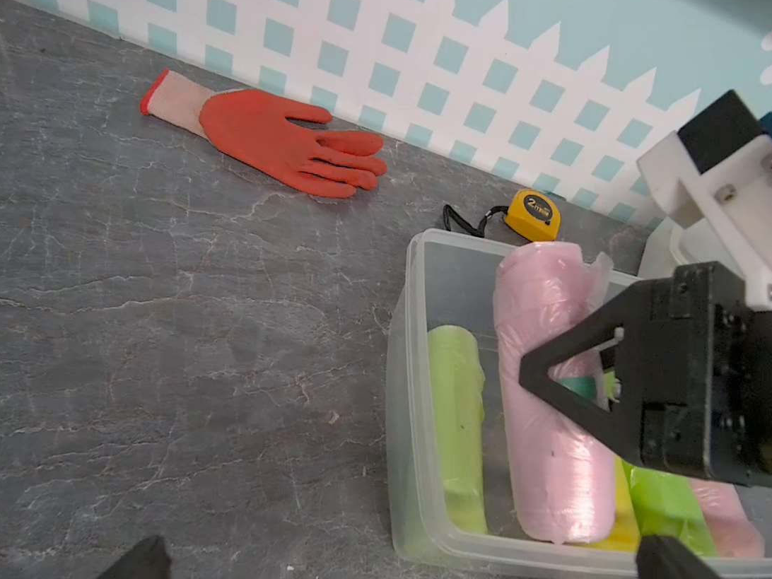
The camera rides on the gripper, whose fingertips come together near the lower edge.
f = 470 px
> How far should I advance the hand so its fingertips are level with the glove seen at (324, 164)? Answer in cm.
about 40.6 cm
> In this wrist-cam shot, is the glove right of the fingers?
no
> What distance lies between the storage box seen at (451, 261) and the tips of the gripper? Answer in cm.
about 26.5 cm
> How far does the arm still need to advance before the fingertips are even with the green roll seen at (456, 367)? Answer in cm.
about 20.9 cm
